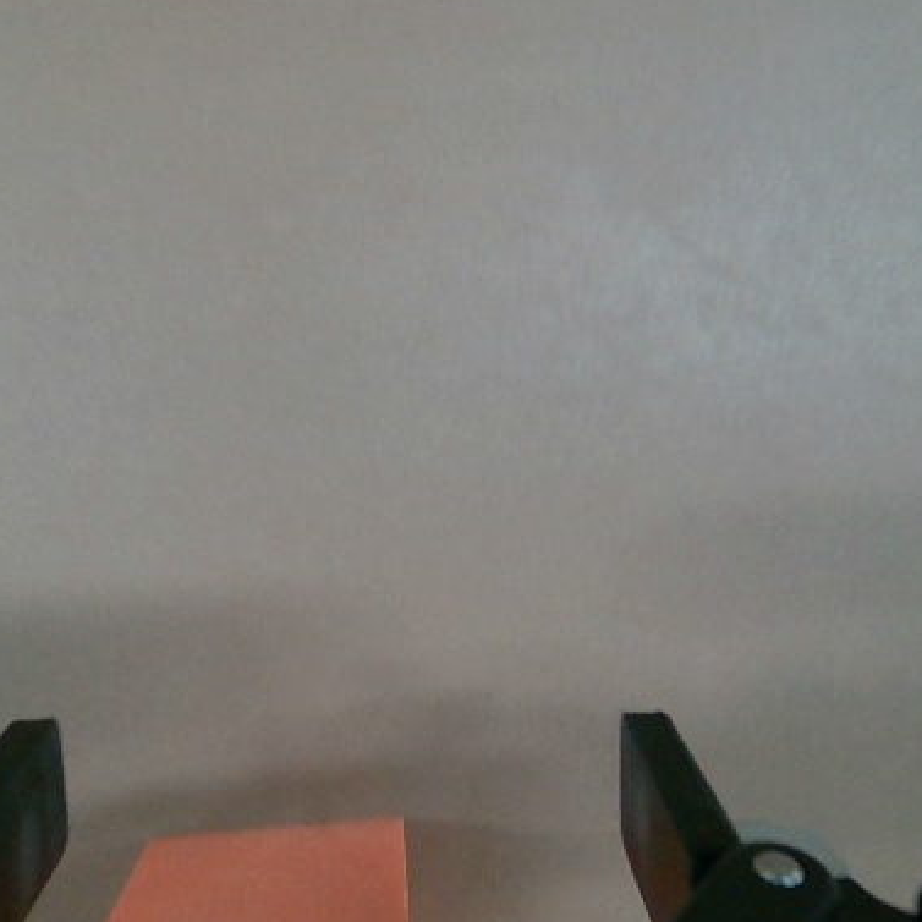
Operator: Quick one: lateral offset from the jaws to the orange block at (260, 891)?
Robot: left: 20 mm
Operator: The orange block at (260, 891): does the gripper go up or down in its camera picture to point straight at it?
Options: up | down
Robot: down
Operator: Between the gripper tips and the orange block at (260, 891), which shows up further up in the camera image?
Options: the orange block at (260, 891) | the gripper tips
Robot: the gripper tips
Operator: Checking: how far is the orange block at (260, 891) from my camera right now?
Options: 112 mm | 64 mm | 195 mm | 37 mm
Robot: 195 mm
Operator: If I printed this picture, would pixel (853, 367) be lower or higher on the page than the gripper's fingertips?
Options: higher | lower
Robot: higher
